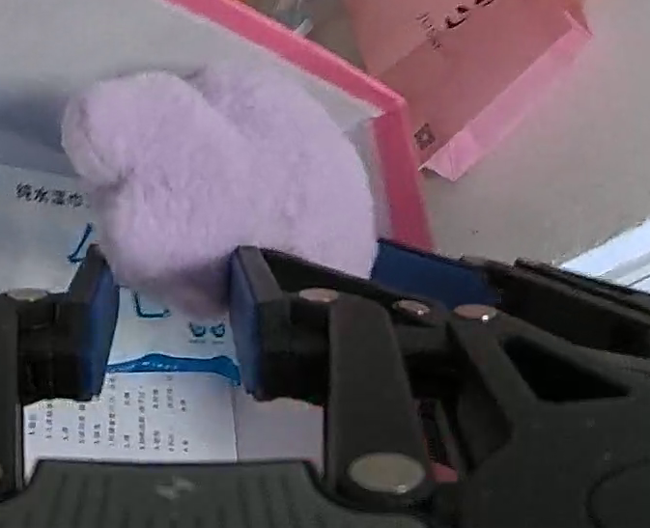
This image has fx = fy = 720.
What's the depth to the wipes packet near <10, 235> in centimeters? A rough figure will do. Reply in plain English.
From the look of it, the wipes packet near <10, 235> is 24 cm from the camera.
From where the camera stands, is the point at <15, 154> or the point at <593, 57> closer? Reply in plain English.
Checking the point at <15, 154> against the point at <593, 57>, the one with less depth is the point at <15, 154>.
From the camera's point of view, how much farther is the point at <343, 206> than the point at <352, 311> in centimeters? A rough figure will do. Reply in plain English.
From the viewpoint, the point at <343, 206> is farther than the point at <352, 311> by approximately 8 cm.
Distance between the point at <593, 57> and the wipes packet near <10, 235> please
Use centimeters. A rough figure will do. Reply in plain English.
As the crow flies, the point at <593, 57> to the wipes packet near <10, 235> is 72 cm.
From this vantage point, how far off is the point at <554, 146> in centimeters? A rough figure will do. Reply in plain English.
The depth of the point at <554, 146> is 80 cm.
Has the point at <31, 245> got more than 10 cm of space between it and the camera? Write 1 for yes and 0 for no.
1
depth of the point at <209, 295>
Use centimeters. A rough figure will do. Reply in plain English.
Relative to the camera, the point at <209, 295> sits at a depth of 16 cm.
